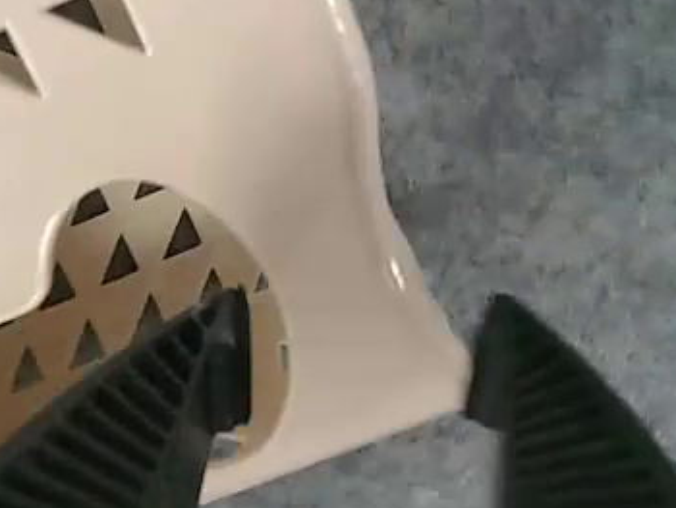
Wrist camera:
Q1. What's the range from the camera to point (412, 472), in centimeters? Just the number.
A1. 23.6

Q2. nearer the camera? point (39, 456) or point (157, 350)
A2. point (39, 456)

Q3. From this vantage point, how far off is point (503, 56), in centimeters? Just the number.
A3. 19.9

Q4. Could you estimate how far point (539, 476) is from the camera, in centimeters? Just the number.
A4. 9.6

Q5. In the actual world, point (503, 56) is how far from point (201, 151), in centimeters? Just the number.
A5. 9.3

